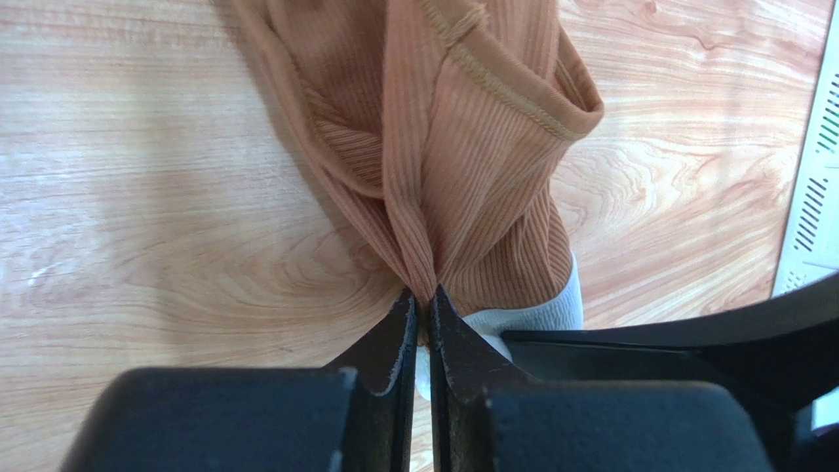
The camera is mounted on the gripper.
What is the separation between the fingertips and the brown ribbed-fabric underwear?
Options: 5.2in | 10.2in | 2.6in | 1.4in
2.6in
